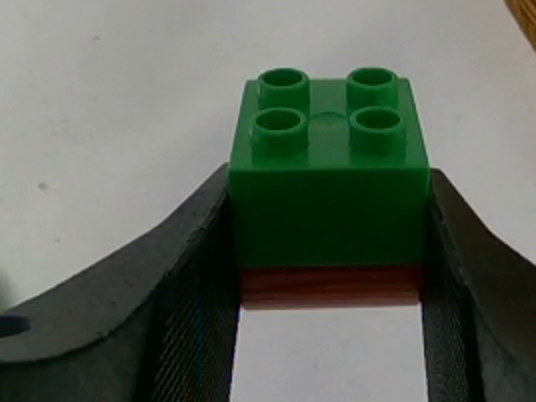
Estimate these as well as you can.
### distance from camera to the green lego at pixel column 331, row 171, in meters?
Estimated at 0.119 meters.

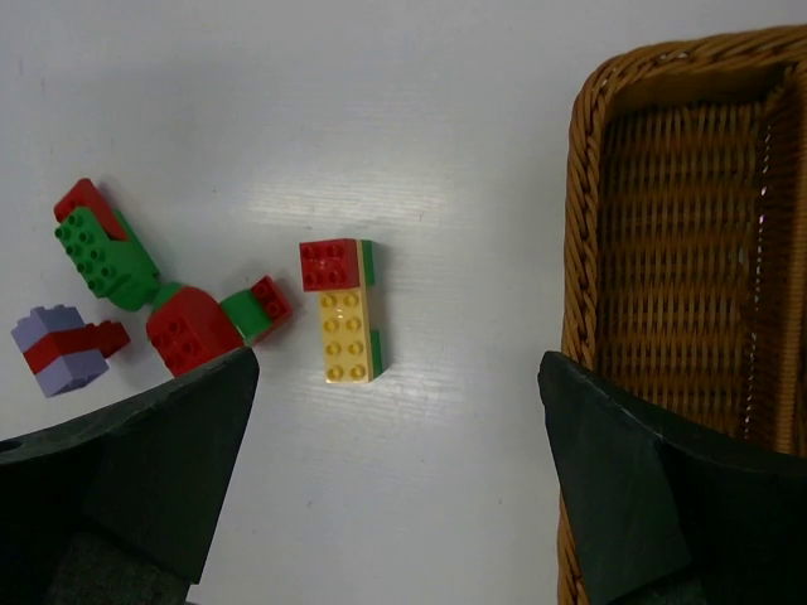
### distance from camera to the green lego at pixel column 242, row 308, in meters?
Estimated at 0.345 meters.

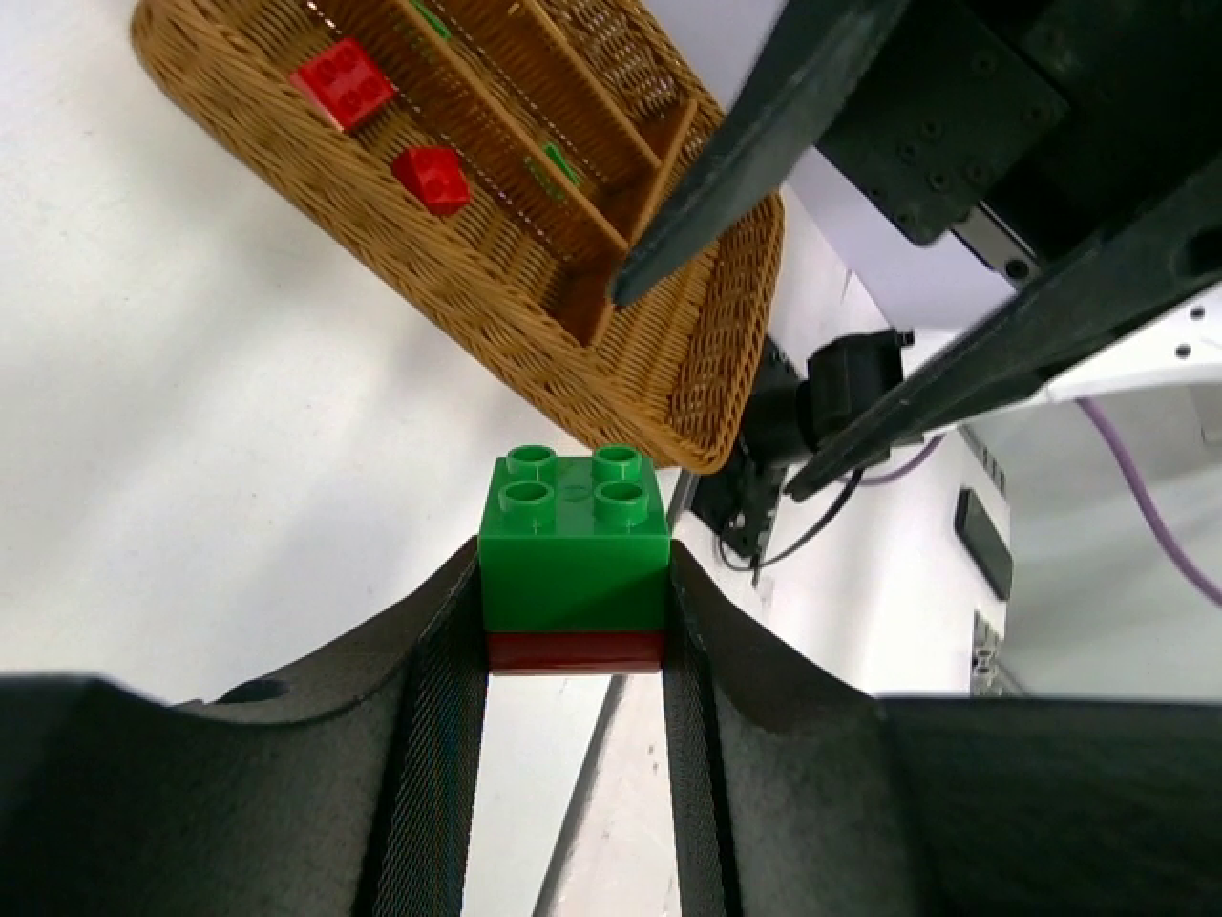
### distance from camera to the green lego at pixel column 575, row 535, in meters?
Estimated at 0.119 meters.

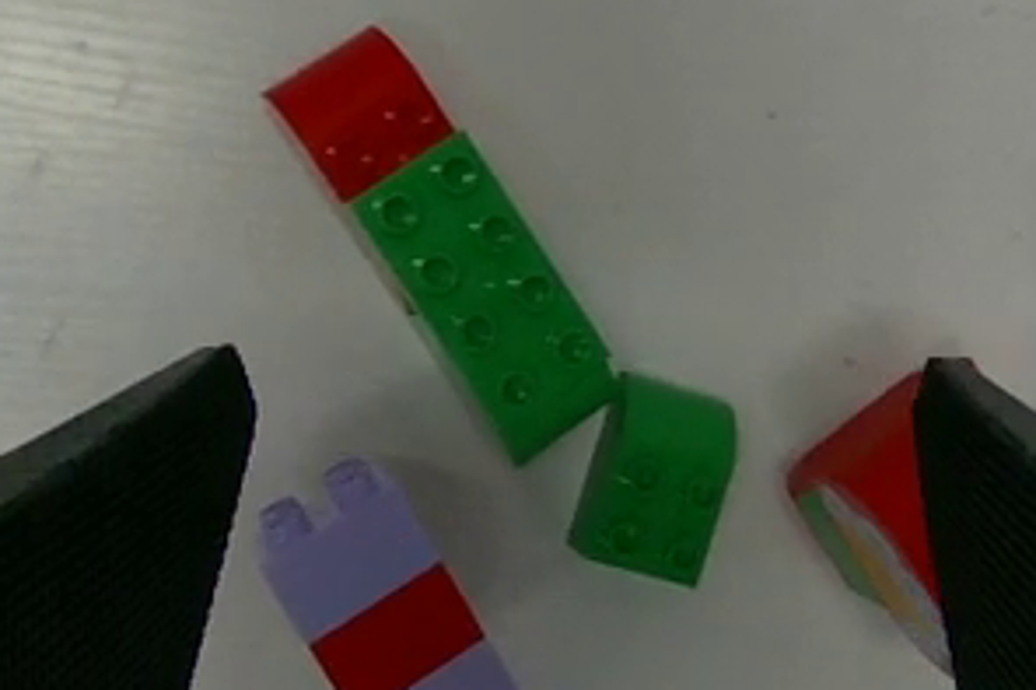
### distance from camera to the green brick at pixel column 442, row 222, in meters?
Estimated at 0.307 meters.

